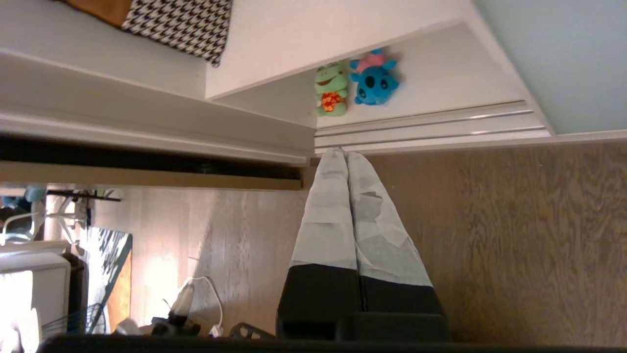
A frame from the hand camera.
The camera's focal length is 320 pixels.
Query: how far apart the frog at (331,89) and the blue plush at (374,77)
Result: approximately 6.8 inches
Query: Find the distance between the frog at (331,89) and the camera.
Result: approximately 40.9 inches
Query: the point at (266,255) vs the blue plush at (374,77), which is further away
Result: the point at (266,255)
Query: Tell which is farther away: the point at (377,107) or the point at (171,210).
Result: the point at (171,210)
Query: Compare the point at (209,214) with the point at (133,103): which one is closer to the camera?
Result: the point at (133,103)
Query: The point at (22,95) — depth?
Result: approximately 22.9 inches
